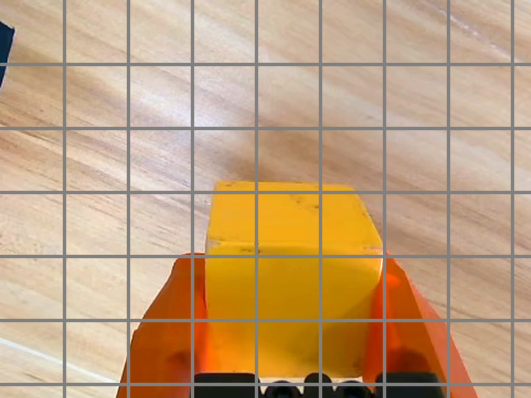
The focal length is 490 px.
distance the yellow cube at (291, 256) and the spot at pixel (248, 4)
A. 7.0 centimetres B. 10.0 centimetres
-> B
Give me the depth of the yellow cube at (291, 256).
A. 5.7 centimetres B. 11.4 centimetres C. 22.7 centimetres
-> B
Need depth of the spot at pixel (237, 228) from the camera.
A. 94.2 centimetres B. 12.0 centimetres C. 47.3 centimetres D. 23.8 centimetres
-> B
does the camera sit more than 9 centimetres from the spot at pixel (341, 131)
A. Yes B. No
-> A
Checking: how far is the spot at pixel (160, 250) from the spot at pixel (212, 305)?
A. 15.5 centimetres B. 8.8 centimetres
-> B
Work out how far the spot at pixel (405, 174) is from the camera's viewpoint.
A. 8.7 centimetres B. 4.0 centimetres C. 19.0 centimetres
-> C
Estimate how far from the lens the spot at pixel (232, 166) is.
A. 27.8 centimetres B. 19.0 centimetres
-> B
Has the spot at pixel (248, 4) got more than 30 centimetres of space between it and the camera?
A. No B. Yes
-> A
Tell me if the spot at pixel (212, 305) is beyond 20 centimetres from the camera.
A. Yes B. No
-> B
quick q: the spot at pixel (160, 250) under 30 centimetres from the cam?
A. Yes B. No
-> A
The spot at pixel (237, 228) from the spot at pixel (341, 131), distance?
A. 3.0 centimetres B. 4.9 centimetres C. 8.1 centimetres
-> C
